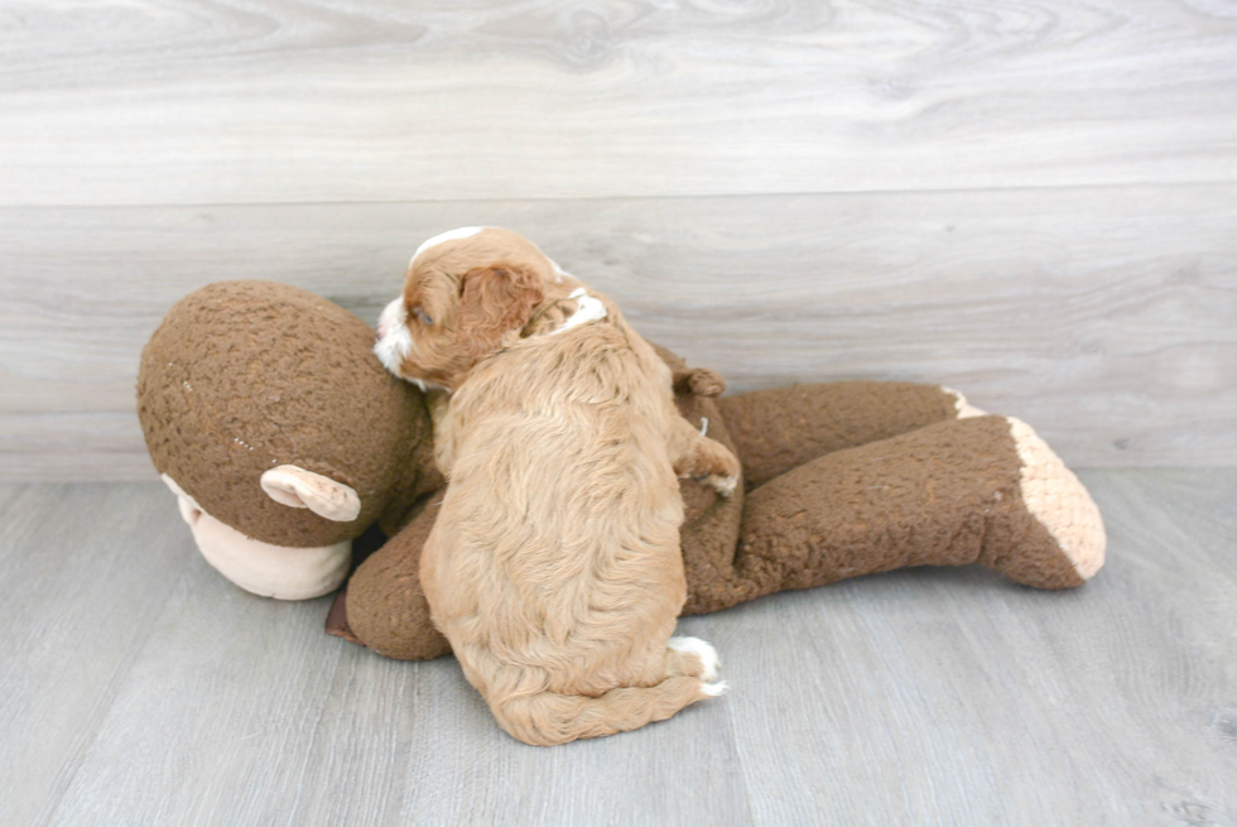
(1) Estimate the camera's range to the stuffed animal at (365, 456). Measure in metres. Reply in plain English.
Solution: From the viewpoint of this photo, the stuffed animal at (365, 456) is 0.525 metres away.
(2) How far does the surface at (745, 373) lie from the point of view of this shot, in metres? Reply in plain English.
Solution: The estimated depth of the surface at (745, 373) from the camera is 0.662 metres.
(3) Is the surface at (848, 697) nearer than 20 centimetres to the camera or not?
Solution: No
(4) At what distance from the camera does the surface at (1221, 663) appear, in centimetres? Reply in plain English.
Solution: From the lens, the surface at (1221, 663) is about 53.7 centimetres away.
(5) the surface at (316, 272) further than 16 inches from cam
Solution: Yes
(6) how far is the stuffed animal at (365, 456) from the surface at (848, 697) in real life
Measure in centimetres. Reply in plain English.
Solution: The Euclidean distance from the surface at (848, 697) to the stuffed animal at (365, 456) measures 25.2 centimetres.
